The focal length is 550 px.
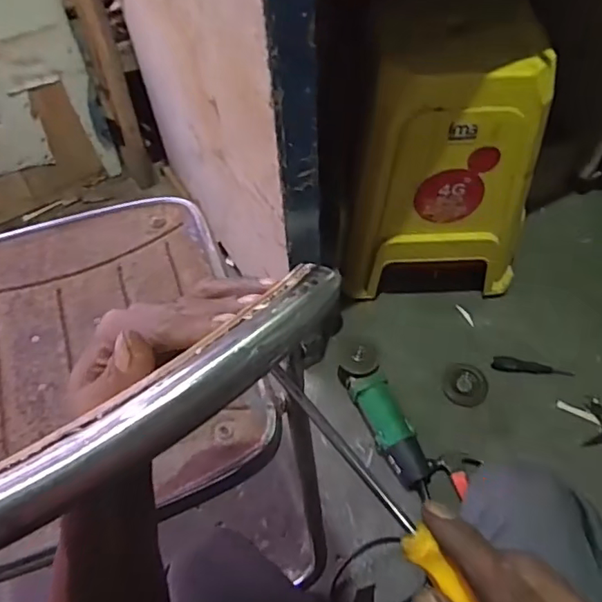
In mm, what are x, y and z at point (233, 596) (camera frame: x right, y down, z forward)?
(-74, 328, 619)

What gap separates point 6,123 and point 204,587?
1.09 m

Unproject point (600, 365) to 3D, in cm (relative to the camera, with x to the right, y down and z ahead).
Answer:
(56.3, 12.2, 101.6)

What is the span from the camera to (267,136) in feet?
2.01

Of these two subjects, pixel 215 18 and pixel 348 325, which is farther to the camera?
pixel 348 325

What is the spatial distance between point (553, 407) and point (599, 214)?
0.49 metres

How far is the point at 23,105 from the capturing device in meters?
1.24

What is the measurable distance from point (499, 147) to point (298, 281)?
0.70 m

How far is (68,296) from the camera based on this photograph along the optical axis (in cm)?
62.4

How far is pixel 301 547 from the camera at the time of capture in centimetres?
85.6

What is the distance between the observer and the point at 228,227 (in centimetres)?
104.3

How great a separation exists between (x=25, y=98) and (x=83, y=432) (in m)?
1.29

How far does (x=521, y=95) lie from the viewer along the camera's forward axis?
30.53 inches

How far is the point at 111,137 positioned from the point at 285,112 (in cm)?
96.6

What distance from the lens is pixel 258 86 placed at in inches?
22.56

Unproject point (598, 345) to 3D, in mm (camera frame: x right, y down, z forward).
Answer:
(576, 85, 1044)

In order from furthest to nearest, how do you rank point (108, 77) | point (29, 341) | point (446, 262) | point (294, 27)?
point (108, 77) > point (446, 262) > point (29, 341) > point (294, 27)

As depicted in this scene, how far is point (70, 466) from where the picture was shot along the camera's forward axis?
0.18 metres

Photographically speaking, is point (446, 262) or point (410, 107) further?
point (446, 262)

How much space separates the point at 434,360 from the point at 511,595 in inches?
31.73

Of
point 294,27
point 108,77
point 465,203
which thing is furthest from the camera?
point 108,77

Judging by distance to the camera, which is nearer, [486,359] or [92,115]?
[486,359]

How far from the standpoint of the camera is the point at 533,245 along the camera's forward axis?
3.772ft
